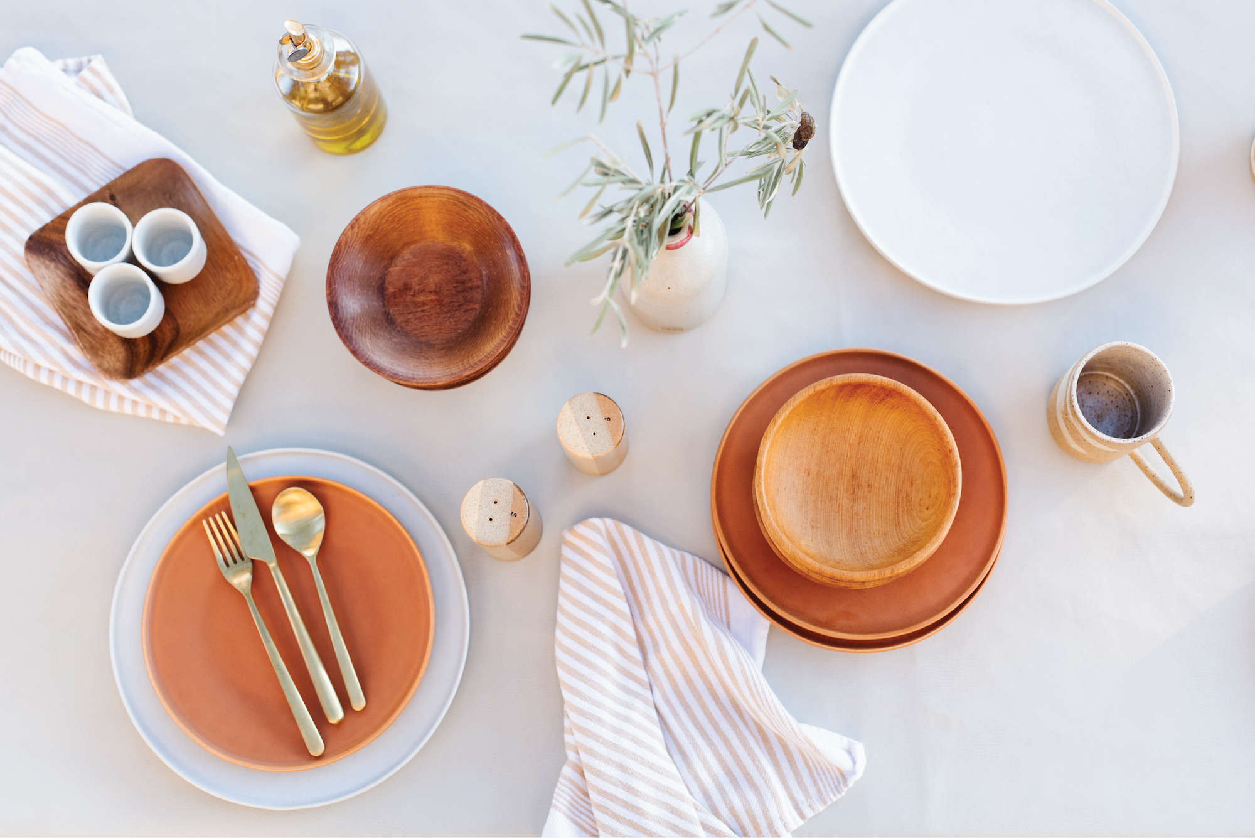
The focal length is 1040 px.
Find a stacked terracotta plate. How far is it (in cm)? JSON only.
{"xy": [903, 590], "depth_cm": 78.5}
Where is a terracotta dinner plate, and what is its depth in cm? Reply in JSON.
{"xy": [234, 655], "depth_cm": 82.2}
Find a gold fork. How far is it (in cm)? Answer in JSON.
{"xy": [243, 585], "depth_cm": 81.6}
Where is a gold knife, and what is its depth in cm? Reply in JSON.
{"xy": [267, 556], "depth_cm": 81.5}
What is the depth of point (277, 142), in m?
0.905
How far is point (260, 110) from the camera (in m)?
0.909
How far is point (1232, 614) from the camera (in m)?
0.837
